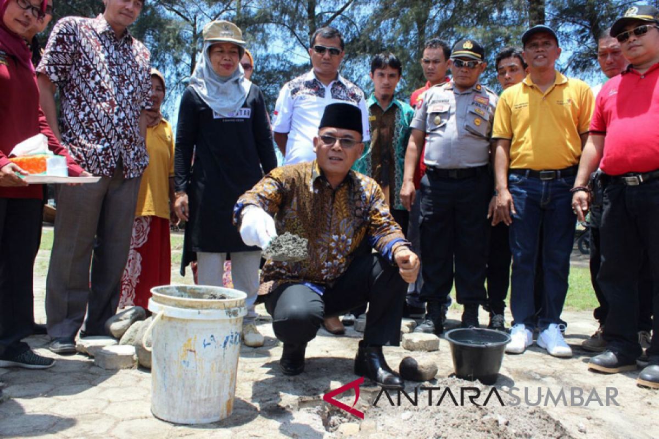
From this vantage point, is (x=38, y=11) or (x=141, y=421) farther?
(x=38, y=11)

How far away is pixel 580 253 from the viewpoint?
41.8 ft

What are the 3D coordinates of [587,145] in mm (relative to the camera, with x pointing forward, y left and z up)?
(4152, -1837, 526)

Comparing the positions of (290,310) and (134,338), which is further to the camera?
(134,338)

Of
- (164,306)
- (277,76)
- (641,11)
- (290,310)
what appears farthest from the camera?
(277,76)

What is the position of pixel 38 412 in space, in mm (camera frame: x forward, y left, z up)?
(2777, 1388, -920)

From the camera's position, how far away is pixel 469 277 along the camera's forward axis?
4570 mm

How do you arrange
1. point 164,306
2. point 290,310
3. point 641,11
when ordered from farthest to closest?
1. point 641,11
2. point 290,310
3. point 164,306

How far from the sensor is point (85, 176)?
10.7ft

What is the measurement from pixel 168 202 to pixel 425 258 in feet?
7.30

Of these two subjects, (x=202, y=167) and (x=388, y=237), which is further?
(x=202, y=167)

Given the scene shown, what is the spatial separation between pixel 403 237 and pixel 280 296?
784 mm

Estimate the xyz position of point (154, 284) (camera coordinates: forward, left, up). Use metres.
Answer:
(4.89, 1.47, -0.55)

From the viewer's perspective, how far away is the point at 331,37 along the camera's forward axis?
15.3 feet

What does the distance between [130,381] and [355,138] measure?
1.89 metres

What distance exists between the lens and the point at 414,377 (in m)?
3.41

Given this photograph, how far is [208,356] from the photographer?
8.66 ft

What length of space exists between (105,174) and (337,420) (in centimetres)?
220

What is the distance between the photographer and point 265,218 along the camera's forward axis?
9.65ft

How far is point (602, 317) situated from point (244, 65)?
156 inches

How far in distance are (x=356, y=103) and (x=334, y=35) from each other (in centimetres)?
57

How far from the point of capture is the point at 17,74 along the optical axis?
10.9 feet

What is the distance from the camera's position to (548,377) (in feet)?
12.0
